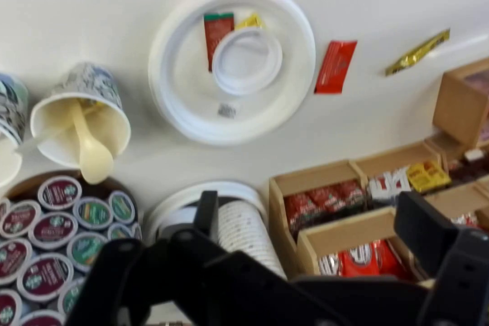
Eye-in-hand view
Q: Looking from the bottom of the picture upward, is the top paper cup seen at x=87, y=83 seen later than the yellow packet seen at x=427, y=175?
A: Yes
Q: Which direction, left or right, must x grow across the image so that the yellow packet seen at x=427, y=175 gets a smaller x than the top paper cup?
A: Left
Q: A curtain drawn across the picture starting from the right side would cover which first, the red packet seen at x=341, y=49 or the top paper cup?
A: The red packet
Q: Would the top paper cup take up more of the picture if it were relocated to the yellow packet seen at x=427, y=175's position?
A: No
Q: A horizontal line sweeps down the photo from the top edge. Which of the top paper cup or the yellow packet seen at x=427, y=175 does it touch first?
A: The top paper cup
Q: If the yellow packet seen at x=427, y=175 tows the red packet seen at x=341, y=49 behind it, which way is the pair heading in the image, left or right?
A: Right
